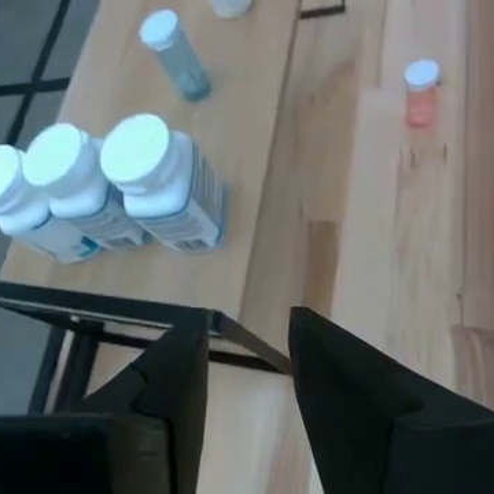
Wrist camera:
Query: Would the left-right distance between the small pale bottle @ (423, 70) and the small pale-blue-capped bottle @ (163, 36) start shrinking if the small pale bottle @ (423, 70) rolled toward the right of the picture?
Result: no
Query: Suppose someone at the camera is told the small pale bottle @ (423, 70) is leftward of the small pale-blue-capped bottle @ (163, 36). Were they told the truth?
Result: no
